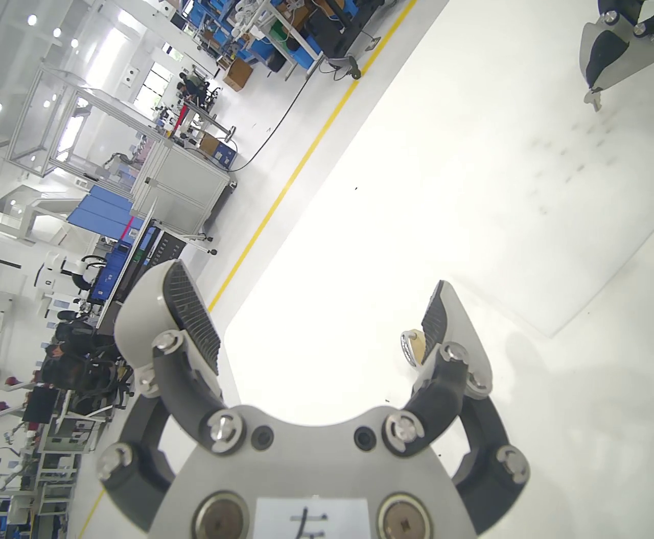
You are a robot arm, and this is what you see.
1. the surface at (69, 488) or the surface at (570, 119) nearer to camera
The surface at (570, 119)
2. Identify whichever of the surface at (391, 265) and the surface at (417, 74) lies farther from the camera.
The surface at (417, 74)
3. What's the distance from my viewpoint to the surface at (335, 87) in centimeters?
220 centimeters
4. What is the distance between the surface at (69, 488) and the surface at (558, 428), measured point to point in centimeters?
671 centimeters
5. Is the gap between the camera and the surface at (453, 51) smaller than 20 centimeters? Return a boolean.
False
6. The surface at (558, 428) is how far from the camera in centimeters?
17 centimeters
